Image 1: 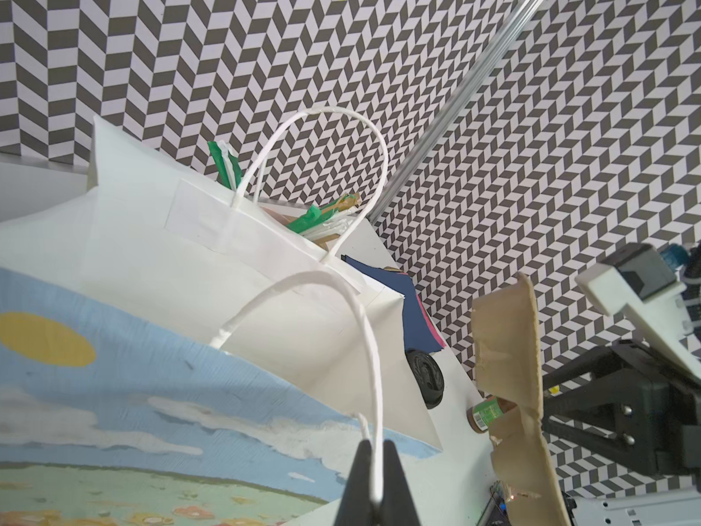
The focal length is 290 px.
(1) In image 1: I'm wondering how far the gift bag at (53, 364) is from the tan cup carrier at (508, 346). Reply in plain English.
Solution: The distance from the tan cup carrier at (508, 346) to the gift bag at (53, 364) is 0.235m.
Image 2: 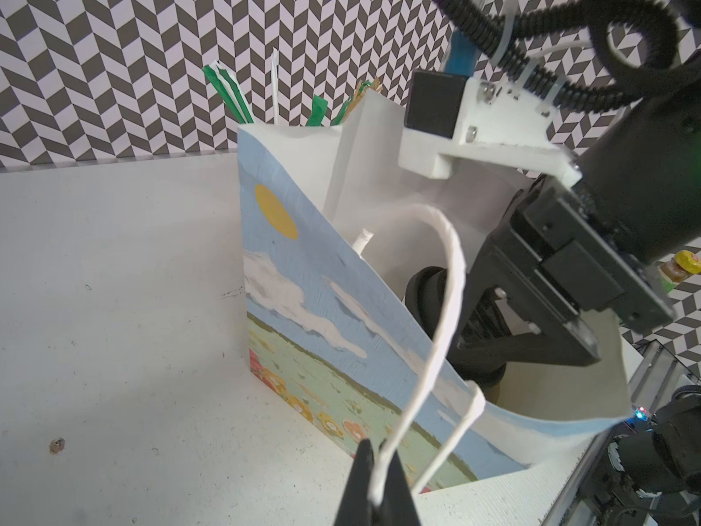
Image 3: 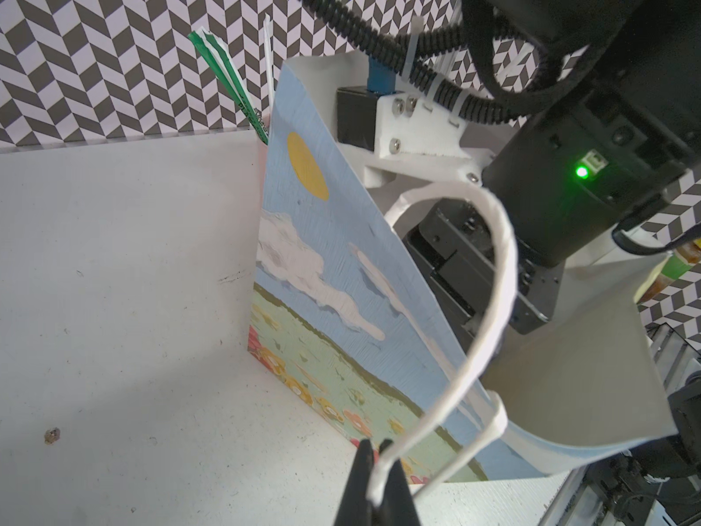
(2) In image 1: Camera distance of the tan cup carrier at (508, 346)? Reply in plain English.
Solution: The tan cup carrier at (508, 346) appears at a camera distance of 0.203m.
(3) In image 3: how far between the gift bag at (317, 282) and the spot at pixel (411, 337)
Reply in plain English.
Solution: A straight line from the gift bag at (317, 282) to the spot at pixel (411, 337) would be 0.055m long.
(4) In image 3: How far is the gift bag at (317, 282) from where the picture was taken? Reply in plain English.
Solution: The gift bag at (317, 282) sits 0.149m from the camera.
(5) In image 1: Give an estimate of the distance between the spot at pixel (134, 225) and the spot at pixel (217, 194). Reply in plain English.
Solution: The distance separating the spot at pixel (134, 225) and the spot at pixel (217, 194) is roughly 0.049m.
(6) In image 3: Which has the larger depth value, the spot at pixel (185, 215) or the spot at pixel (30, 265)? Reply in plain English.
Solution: Of the two, the spot at pixel (185, 215) and the spot at pixel (30, 265), the farther is the spot at pixel (185, 215).
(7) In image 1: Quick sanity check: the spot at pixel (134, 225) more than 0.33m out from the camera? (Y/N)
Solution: N
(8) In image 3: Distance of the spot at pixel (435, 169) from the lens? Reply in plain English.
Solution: In camera coordinates, the spot at pixel (435, 169) has a depth of 0.144m.
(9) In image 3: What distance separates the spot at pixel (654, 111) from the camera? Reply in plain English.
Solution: The estimated depth of the spot at pixel (654, 111) from the camera is 0.090m.
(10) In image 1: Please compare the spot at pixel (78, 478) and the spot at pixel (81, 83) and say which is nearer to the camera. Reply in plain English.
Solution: In the depth comparison of the spot at pixel (78, 478) and the spot at pixel (81, 83), the closer one is the spot at pixel (78, 478).
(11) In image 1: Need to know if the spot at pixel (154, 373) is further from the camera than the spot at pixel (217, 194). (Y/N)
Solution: N
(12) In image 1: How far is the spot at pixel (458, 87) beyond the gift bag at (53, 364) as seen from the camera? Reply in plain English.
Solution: Taking the gift bag at (53, 364) as the reference, the spot at pixel (458, 87) is farther away by 0.697m.
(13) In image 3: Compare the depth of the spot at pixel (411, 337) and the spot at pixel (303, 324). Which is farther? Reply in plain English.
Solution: Between the spot at pixel (411, 337) and the spot at pixel (303, 324), the object deeper in the scene is the spot at pixel (303, 324).
